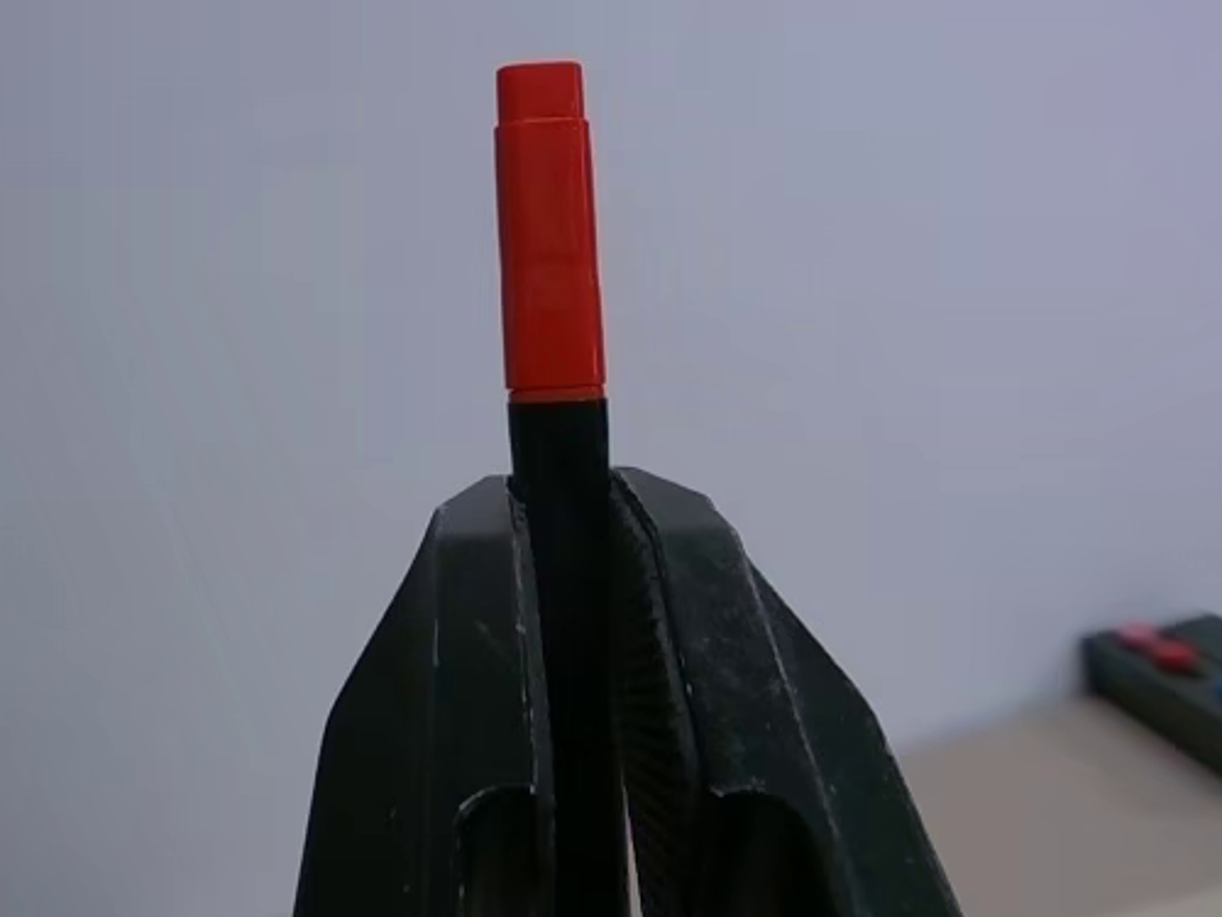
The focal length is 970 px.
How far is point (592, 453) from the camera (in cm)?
9.5
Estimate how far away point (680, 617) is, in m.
0.071
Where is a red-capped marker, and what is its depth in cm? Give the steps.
Location: (553, 231)
Opposite edges: (540, 65), (557, 402)
Size in pixels = √((557 − 540)² + (402 − 65)²) = 337 px
Real size ≈ 3.6 cm
Depth = focal length × real size ÷ size in pixels = 970 × 3.6 ÷ 337 = 10.4 cm
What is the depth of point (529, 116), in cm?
10.0
